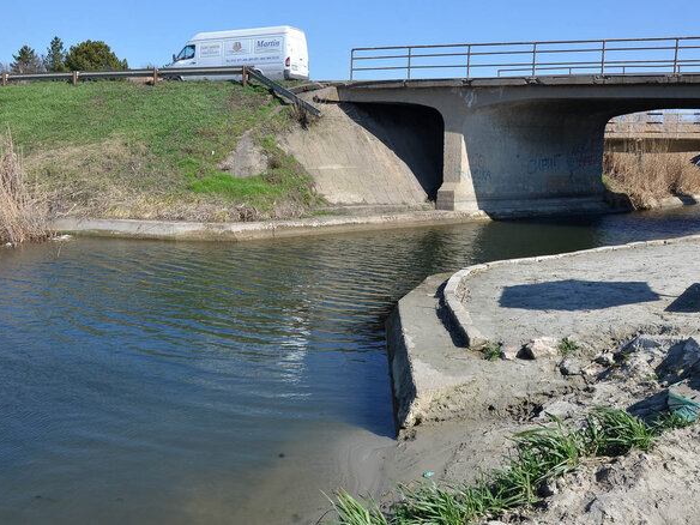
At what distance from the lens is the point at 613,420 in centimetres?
507

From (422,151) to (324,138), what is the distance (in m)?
5.37

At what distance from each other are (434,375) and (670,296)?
4.62 meters

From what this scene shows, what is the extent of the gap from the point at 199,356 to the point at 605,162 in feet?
111

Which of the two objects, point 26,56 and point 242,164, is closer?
point 242,164

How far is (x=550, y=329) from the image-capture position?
8549 millimetres

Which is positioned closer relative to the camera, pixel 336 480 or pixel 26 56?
pixel 336 480

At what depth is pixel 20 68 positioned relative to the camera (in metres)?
67.4

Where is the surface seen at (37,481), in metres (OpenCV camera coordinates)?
(-2.61, 1.83, 5.90)

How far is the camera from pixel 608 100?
81.6ft

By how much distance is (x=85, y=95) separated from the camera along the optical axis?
31.9 meters

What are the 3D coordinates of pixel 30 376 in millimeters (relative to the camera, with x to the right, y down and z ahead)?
(-3845, 1378, 8485)

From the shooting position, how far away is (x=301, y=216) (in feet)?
75.3

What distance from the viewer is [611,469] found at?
4.46 meters

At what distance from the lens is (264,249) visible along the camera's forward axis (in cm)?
1853

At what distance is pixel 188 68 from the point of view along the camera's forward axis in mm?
31747

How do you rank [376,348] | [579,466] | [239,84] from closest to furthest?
[579,466], [376,348], [239,84]

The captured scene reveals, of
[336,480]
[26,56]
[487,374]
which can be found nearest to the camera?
[336,480]

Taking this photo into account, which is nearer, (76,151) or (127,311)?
(127,311)

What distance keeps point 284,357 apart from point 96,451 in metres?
3.26

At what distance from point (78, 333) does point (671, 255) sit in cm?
1141

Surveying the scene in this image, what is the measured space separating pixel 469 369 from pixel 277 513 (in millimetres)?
2928

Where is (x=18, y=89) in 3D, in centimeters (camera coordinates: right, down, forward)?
(-1583, -827, 3366)
